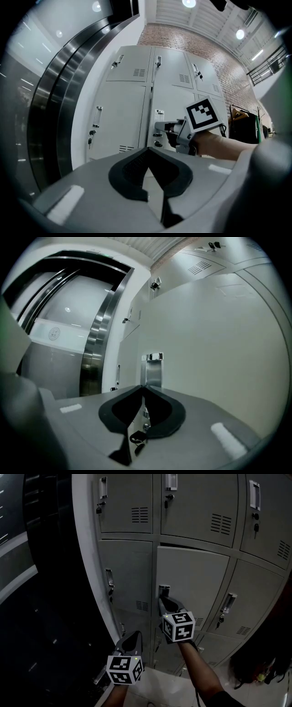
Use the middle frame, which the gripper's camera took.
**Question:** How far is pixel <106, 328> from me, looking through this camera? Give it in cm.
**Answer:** 43.4 centimeters.

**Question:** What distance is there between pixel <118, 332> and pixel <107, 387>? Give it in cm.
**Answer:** 38.4 centimeters.

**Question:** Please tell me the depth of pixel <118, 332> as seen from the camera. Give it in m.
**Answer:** 0.489 meters.

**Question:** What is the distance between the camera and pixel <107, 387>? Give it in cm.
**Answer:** 36.3 centimeters.

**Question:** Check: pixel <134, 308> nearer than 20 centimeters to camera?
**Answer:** No.

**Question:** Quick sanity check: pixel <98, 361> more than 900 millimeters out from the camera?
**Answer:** No.

